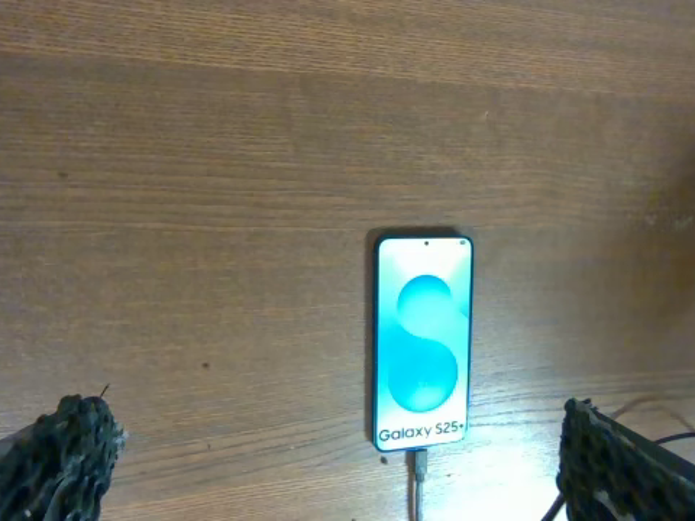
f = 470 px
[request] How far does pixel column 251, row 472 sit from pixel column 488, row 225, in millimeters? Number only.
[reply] 249
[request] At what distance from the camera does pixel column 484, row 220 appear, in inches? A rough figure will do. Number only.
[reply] 14
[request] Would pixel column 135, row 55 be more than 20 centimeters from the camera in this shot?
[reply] Yes.
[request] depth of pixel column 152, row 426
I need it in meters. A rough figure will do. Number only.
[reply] 0.30
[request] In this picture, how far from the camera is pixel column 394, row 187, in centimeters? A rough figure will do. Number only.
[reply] 34
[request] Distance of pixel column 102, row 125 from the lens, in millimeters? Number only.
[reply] 280
